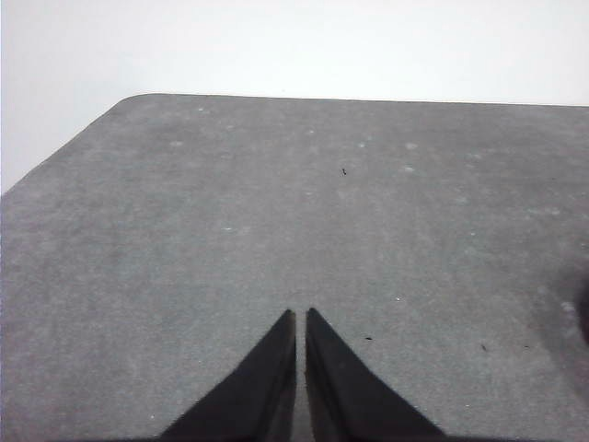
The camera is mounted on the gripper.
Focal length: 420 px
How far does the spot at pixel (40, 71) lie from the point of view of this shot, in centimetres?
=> around 68.7 cm
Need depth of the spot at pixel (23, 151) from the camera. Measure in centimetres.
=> around 75.8 cm
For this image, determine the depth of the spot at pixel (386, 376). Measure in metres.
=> around 0.248 m
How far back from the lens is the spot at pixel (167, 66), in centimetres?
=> around 68.6 cm
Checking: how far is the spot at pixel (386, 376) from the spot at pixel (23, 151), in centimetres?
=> around 78.3 cm
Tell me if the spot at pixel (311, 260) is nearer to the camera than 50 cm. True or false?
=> true
